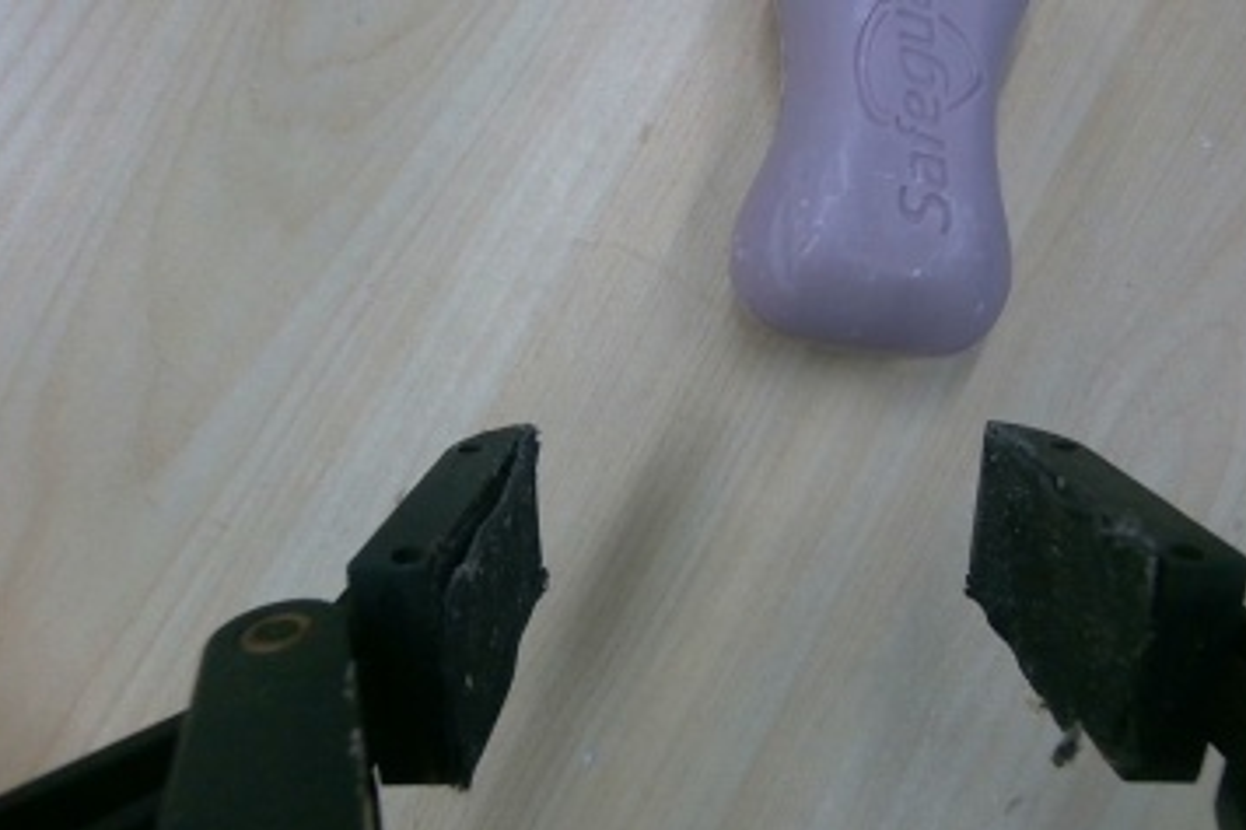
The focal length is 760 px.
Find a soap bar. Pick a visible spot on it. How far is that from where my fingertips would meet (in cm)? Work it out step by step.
Where the fingertips would meet: pixel (761, 471), depth ~ 11.4 cm
Soap bar: pixel (883, 173), depth ~ 12.6 cm
Forward = object depth - fingertip depth = 12.6 - 11.4 = 1.2 cm
Right of the fingertips ~ 2.1 cm
Down from the fingertips ~ -4.9 cm
Distance = sqrt(forward**2 + right**2 + down**2) = sqrt(1.2**2 + 2.1**2 + (-4.9)**2) = 5.5 cm
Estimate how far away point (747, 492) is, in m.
0.154
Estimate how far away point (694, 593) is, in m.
0.152
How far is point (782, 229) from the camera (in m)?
0.129
